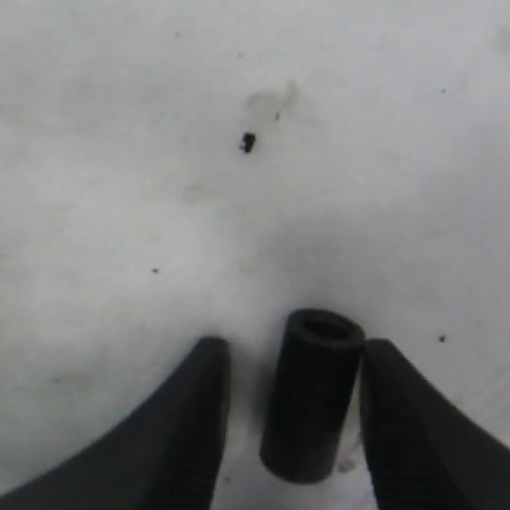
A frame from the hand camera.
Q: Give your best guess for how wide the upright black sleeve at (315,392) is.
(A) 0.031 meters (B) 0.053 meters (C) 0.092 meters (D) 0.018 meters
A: D
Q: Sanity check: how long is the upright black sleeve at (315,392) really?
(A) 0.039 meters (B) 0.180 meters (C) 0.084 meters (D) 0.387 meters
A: A
